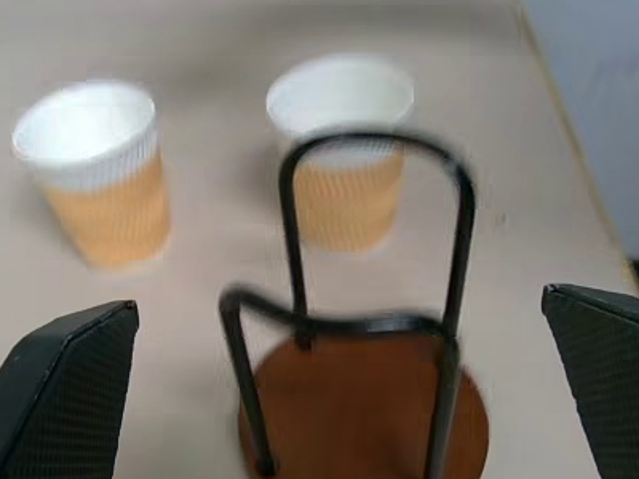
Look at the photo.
For the log: distance between the surface at <98, 324> and the surface at <79, 203>?
A) 72 cm
B) 14 cm
C) 24 cm
D) 42 cm
C)
For the log: distance between the surface at <109, 326> and the surface at <165, 249>?
A) 27 cm
B) 40 cm
A)
For the log: distance between the surface at <226, 423> and the surface at <433, 446>?
A) 10 cm
B) 5 cm
A)
Depth reading at the surface at <98, 324>?
A) 9 cm
B) 43 cm
C) 15 cm
D) 25 cm
A)
How far away from the viewer does the surface at <79, 203> sit?
A) 31 cm
B) 18 cm
C) 53 cm
A)
